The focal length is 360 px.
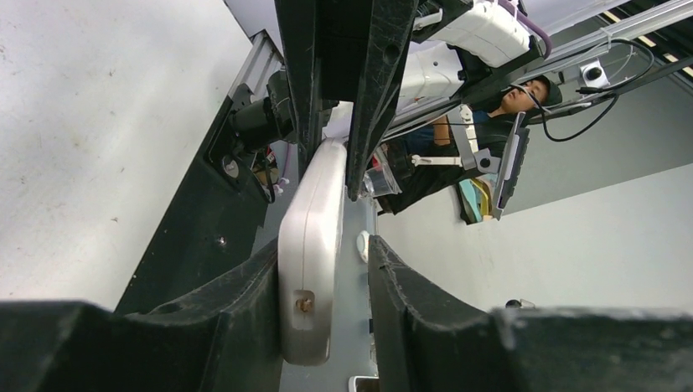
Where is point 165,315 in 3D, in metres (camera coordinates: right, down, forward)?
(-0.032, 0.021, 0.064)

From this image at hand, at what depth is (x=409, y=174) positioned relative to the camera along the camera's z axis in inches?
60.90

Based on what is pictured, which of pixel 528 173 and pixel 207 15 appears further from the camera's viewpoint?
pixel 528 173

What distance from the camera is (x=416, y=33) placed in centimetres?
31.1

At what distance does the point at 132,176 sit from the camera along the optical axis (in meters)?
0.343

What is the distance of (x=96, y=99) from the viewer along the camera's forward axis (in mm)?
333

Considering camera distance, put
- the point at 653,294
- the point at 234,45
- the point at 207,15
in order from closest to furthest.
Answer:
the point at 207,15 < the point at 234,45 < the point at 653,294

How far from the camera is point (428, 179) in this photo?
63.68 inches

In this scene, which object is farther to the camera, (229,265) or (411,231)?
(411,231)

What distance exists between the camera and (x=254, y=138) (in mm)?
507

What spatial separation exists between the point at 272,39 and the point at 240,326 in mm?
769

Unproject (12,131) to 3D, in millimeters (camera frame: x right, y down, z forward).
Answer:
(-244, -47, 260)

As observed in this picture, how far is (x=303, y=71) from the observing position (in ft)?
0.619

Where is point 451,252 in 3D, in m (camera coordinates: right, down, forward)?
(0.760, 0.411, 2.634)

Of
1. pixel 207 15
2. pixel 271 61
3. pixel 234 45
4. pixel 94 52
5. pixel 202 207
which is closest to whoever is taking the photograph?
pixel 94 52

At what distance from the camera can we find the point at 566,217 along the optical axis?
2482 mm

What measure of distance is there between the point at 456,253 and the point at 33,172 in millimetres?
2603

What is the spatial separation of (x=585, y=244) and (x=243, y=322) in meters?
2.789

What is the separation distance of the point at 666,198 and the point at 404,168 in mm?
1995

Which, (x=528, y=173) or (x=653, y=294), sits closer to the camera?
(x=653, y=294)

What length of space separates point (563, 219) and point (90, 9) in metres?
2.771

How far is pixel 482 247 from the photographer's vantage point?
101.73 inches

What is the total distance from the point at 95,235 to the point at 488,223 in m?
2.677
